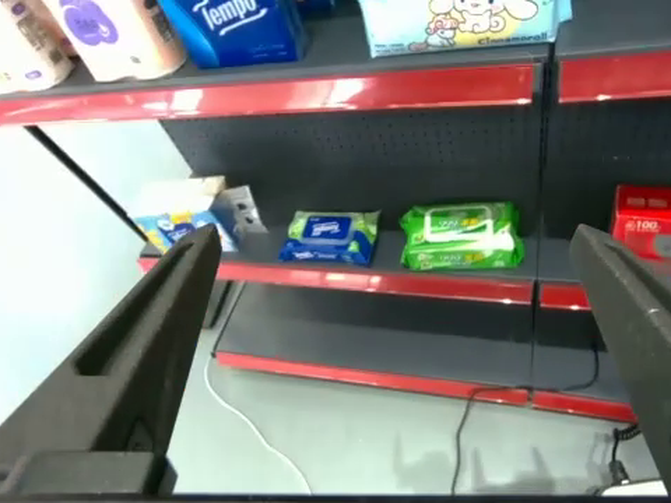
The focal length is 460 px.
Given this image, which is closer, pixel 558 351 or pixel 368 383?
pixel 558 351

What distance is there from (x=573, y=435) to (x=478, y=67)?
2.807ft

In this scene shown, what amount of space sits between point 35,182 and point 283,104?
1.94 metres

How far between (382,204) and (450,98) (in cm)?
44.3

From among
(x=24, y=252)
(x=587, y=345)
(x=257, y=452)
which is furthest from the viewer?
(x=24, y=252)

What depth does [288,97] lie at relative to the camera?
1.888 ft

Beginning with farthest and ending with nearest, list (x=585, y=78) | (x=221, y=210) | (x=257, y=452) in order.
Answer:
(x=257, y=452), (x=221, y=210), (x=585, y=78)

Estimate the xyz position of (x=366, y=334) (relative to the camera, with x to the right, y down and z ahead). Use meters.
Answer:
(0.078, 0.206, 1.134)

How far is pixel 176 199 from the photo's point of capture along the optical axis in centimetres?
92.4

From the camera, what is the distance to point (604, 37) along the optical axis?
454 millimetres

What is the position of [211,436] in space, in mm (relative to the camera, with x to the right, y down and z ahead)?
(-315, 476, 1201)

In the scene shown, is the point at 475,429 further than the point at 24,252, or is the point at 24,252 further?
the point at 24,252

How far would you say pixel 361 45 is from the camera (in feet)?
1.86

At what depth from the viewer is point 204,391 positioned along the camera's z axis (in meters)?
1.28

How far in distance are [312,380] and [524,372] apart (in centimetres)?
52.8

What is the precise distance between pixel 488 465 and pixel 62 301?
1.46 meters

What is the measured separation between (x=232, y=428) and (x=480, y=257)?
31.42 inches

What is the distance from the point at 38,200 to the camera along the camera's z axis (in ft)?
6.46

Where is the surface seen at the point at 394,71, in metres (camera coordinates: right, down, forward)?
(0.066, -0.198, 0.515)

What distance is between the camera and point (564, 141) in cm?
72.1

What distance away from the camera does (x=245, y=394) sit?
48.97 inches

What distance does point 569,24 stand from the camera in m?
0.49

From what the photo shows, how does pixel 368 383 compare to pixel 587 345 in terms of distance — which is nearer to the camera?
pixel 587 345
